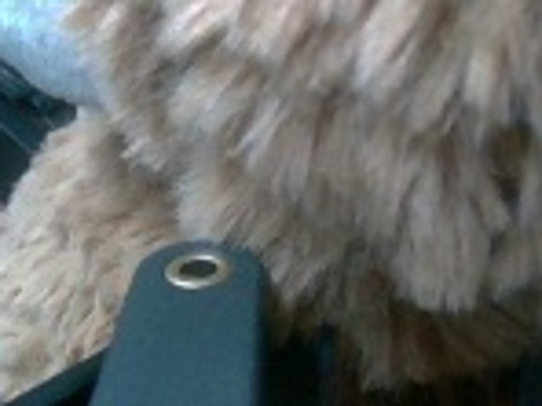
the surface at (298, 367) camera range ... 0.08 metres
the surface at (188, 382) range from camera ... 0.06 metres
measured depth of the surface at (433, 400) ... 0.09 metres
